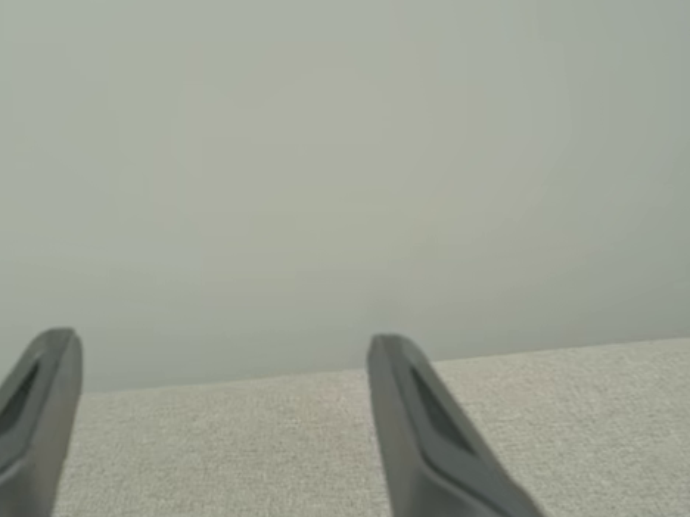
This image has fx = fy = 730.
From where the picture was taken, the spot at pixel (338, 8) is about 0.613 meters away.
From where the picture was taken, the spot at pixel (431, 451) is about 0.087 meters away.
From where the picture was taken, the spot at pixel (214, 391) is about 0.507 meters away.
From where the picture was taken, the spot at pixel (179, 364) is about 0.729 meters away.
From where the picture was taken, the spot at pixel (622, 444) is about 0.405 meters away.
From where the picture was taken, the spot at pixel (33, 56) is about 0.618 meters away.
